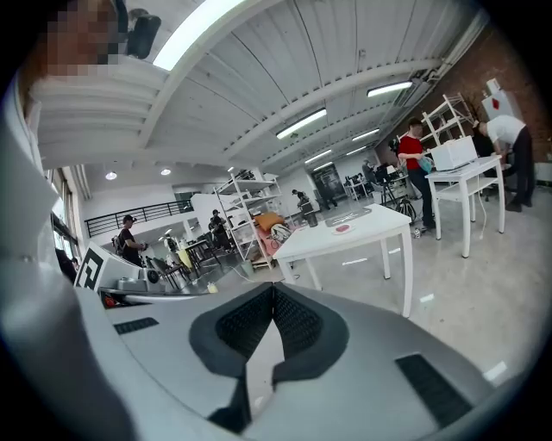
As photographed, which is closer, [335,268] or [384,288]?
[384,288]

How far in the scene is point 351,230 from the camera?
0.69 meters

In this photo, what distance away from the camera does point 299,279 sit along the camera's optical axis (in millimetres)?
1797

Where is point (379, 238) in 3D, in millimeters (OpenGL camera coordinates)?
(549, -103, -566)

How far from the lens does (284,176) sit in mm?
6102

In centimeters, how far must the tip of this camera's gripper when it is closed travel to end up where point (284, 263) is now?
80.3

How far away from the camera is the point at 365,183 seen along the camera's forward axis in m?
5.37

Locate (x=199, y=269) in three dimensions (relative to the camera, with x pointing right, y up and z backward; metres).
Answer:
(-2.310, -1.577, -3.565)

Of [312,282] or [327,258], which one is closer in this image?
[312,282]

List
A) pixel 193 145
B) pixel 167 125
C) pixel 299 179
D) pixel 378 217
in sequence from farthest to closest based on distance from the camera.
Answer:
1. pixel 299 179
2. pixel 193 145
3. pixel 167 125
4. pixel 378 217

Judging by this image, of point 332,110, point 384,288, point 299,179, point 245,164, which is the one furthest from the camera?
point 299,179

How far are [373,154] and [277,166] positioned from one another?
464.6 centimetres

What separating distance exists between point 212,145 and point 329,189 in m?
5.31

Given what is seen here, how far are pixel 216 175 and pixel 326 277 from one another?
801.2cm

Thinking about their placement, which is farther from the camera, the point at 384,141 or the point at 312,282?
the point at 384,141

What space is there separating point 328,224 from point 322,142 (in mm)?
5181

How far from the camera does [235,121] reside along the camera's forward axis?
214.7 centimetres

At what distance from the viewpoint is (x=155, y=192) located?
6069mm

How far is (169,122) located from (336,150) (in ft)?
20.86

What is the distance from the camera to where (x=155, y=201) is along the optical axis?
19.662 feet

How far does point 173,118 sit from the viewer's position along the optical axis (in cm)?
141.1

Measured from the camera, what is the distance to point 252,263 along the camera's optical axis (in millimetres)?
2702

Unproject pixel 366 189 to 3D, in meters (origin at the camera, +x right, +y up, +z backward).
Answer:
(4.470, 1.390, -5.512)

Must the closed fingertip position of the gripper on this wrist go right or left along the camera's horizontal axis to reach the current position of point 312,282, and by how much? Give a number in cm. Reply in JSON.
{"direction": "right", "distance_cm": 52.2}

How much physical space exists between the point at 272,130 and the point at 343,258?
129.49 inches

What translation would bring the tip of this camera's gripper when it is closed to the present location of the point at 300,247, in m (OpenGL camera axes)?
(0.171, -0.131, -0.688)

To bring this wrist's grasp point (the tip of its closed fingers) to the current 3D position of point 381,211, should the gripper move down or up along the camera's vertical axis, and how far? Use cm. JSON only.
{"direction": "up", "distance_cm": 10.1}
